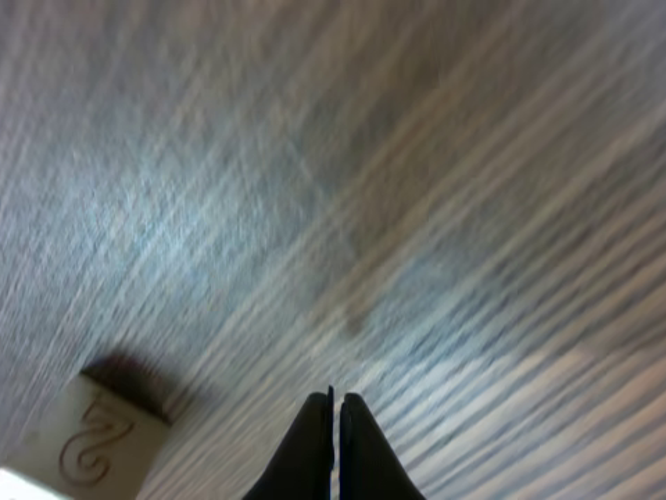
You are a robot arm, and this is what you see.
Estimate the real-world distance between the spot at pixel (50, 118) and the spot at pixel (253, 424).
approx. 8.9 cm

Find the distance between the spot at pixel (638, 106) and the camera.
approx. 7.3 cm

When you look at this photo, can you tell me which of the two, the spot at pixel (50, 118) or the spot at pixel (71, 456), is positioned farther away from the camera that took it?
the spot at pixel (71, 456)

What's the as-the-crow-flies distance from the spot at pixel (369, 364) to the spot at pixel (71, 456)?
approx. 7.5 cm

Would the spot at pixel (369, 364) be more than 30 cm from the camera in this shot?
no

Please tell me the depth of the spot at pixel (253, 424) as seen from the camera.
approx. 12.4 cm

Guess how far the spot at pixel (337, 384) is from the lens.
approx. 11.2 cm

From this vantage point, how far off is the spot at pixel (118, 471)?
approx. 11.2 cm

